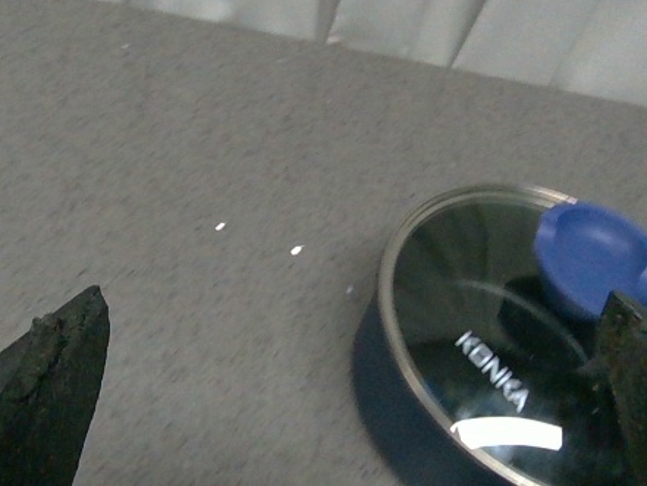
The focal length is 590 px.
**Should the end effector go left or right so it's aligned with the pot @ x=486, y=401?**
The pot @ x=486, y=401? right.

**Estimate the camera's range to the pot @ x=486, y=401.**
About 24.0cm from the camera.

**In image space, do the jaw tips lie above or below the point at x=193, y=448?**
The jaw tips appear above the point at x=193, y=448 in the camera image.

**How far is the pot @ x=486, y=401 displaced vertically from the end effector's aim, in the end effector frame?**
Target offset 12.3cm down.

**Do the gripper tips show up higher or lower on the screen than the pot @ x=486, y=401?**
The gripper tips are higher in the picture.

